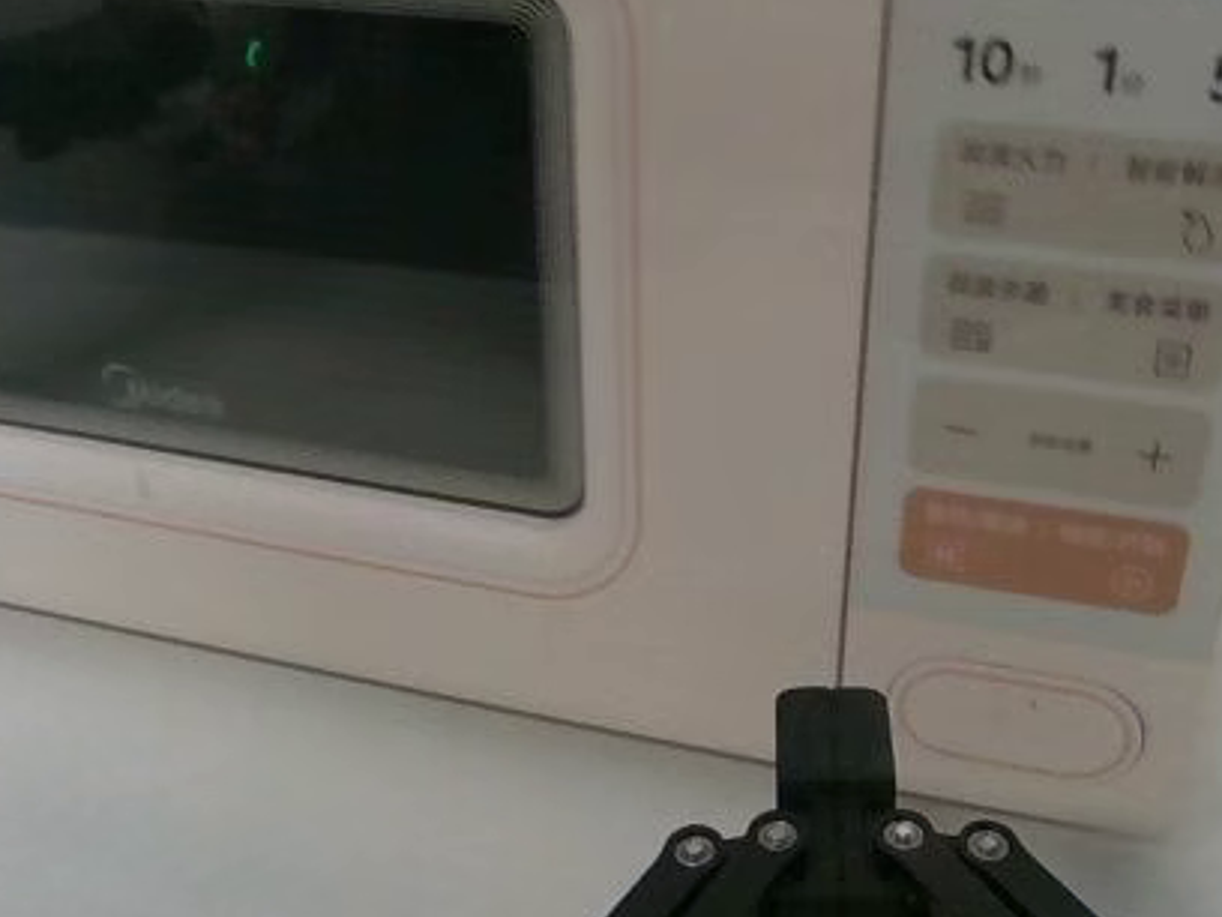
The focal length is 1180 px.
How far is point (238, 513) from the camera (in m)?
0.300
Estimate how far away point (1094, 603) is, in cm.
25.2
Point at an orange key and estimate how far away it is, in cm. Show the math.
Pixel: (1058, 552)
Endpoints: (903, 530), (1181, 572)
Size in the image = √((1181 - 903)² + (572 - 530)²) = 281 px
True size ≈ 5.8 cm
Distance from the camera = focal length · true size / size in the image = 1180 · 5.8 / 281 = 24.4 cm
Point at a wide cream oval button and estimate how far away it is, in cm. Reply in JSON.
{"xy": [1019, 726], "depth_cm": 26.8}
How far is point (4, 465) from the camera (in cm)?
31.4
